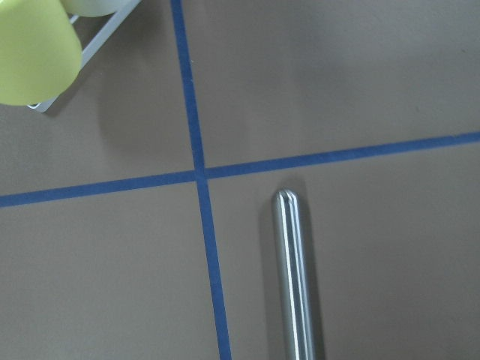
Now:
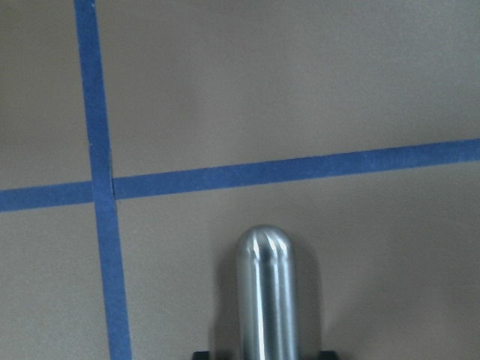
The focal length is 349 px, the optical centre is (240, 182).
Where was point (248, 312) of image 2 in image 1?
[278, 229]
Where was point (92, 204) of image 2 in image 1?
[195, 182]
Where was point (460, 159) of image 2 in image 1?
[375, 154]
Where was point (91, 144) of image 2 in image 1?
[193, 151]
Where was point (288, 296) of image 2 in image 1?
[296, 221]
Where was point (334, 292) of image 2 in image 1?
[317, 221]
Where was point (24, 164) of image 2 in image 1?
[158, 162]
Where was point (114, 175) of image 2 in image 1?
[206, 167]
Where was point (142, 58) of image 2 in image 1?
[218, 107]
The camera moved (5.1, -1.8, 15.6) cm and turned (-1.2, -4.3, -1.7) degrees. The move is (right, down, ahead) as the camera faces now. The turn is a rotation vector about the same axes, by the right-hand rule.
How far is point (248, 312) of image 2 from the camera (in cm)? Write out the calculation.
In image 1: (278, 229)
Lens distortion: small
Corrected for the turn = (278, 229) rotated by (1.2, 4.3, 1.7) degrees = (303, 224)
Shift in y = 224 − 312 = -88 px
Pixels from centre = 224 − 182 = 42 px
Depth = (focal length × move down − pixels from centre × move ahead) / shift = (349 × (-1.8) − 42 × 15.6) / (-88) = (-628.2 − 655.2) / (-88) = -1283.4 / (-88) = 14.6 cm
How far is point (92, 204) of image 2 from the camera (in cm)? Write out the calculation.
In image 1: (195, 182)
Lens distortion: small
Corrected for the turn = (195, 182) rotated by (1.2, 4.3, 1.7) degrees = (222, 174)
Shift in x = 222 − 92 = 130 px
Pixels from centre = 222 − 240 = -18 px
Depth = (focal length × move right − pixels from centre × move ahead) / shift = (349 × 5.1 − (-18) × 15.6) / 130 = (1779.9 − (-280.8)) / 130 = 2060.7 / 130 = 15.9 cm
